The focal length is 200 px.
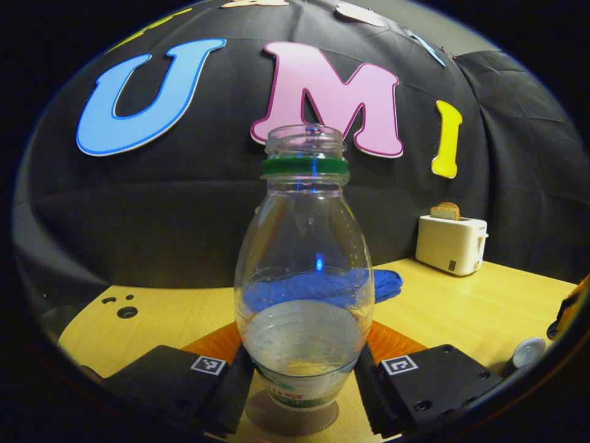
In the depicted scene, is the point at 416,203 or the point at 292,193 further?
the point at 416,203

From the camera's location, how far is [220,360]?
0.230 ft

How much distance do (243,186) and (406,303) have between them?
409 millimetres

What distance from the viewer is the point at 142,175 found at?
265 millimetres

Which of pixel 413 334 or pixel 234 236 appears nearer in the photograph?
pixel 413 334

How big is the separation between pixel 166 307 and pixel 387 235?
57.2 cm

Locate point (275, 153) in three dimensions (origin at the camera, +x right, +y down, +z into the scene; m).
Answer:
(-0.009, -0.035, 0.084)

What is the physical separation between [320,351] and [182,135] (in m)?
0.368

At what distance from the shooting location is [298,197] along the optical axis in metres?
0.081

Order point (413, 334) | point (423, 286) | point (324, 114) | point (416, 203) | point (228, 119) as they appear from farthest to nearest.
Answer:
point (416, 203) > point (423, 286) > point (324, 114) > point (228, 119) > point (413, 334)

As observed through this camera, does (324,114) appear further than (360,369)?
Yes

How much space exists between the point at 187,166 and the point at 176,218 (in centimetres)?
11.0

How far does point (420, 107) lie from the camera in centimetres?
39.3

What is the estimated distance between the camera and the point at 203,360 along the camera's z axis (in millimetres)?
65

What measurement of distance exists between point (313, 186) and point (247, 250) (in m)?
0.043

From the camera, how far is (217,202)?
33.2 centimetres

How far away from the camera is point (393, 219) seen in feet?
1.585

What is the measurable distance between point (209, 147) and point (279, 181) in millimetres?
280

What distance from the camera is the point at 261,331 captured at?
0.251 ft

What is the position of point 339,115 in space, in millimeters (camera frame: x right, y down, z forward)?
(88, -241, 336)

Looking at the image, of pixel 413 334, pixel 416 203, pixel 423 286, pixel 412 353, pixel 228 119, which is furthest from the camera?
pixel 416 203

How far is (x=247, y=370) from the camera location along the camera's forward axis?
0.242ft

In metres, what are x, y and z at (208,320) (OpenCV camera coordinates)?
(-0.155, 0.198, 0.285)
